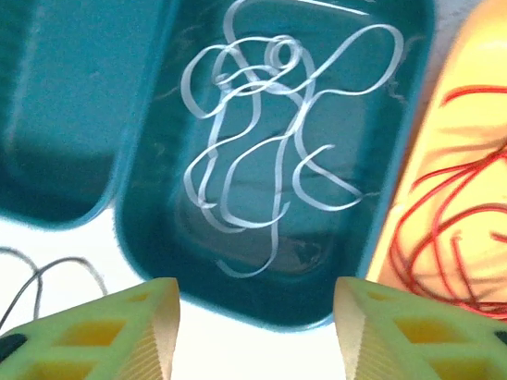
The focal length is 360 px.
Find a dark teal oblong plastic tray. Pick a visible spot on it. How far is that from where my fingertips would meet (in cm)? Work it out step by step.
Where the fingertips would meet: at (256, 296), depth ≈ 9.3 cm
Dark teal oblong plastic tray: at (168, 240), depth ≈ 27.9 cm
Ahead = object depth - fingertip depth = 27.9 - 9.3 = 18.6 cm
Right of the fingertips ≈ -6.5 cm
Down from the fingertips ≈ 2.6 cm
Straight-line distance = √(ahead² + right² + down²) = √(18.6² + (-6.5)² + 2.6²) = 19.9 cm
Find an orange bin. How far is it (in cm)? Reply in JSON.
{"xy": [500, 47], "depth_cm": 25.4}
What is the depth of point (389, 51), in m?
0.27
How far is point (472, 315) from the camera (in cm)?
6.8
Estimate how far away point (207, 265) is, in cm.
27.5
